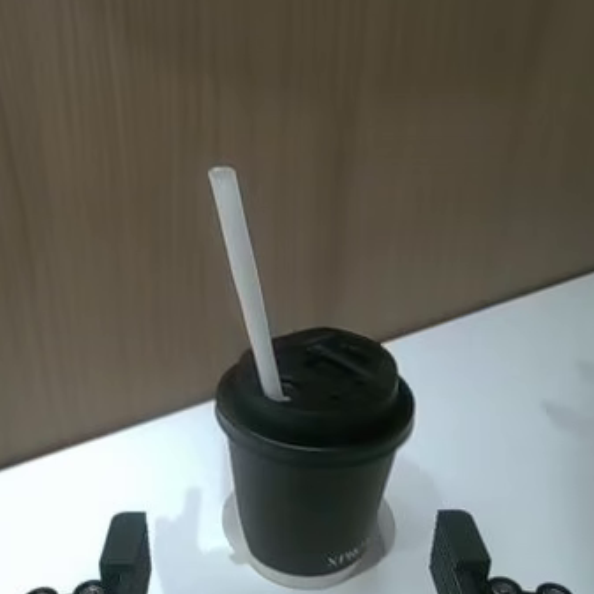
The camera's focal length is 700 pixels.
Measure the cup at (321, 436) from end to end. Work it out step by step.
Actual size: about 12.2 cm
Endpoints: (299, 331), (350, 572)
Apparent size = sqrt((350 - 299)^2 + (572 - 331)^2) = 246 px
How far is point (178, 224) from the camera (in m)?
0.41
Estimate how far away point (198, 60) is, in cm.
36.6
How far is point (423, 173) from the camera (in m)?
0.50
